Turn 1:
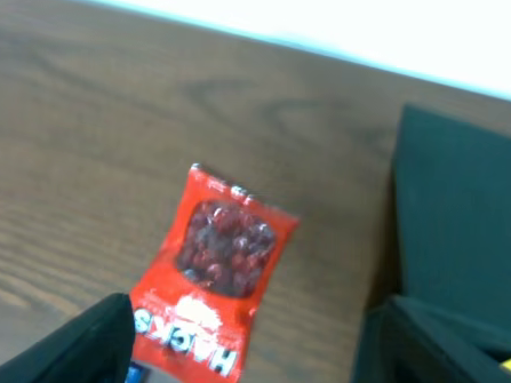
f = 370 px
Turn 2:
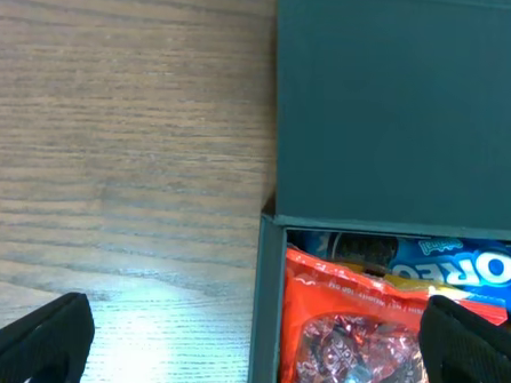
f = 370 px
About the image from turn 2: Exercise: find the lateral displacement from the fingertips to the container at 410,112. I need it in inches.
right: 3.7
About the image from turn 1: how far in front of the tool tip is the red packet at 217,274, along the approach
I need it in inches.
6.8
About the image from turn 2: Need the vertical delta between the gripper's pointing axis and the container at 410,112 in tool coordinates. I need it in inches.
up: 0.5
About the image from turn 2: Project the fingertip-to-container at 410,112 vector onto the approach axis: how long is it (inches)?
5.6
